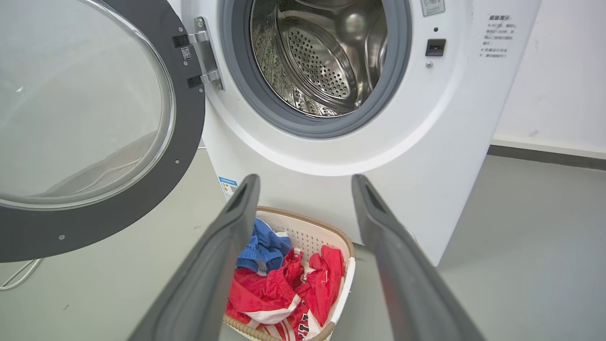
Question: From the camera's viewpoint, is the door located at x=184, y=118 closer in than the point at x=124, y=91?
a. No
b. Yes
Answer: a

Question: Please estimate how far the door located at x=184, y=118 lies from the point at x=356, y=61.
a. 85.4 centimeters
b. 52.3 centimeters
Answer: b

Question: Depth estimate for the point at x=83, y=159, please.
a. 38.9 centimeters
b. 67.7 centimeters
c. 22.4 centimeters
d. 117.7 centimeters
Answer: a

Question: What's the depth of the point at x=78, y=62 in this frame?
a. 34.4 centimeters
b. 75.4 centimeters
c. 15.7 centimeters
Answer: a

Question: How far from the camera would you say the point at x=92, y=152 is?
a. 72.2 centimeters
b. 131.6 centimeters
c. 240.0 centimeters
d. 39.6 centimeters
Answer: d

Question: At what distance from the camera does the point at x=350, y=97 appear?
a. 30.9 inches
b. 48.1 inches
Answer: a

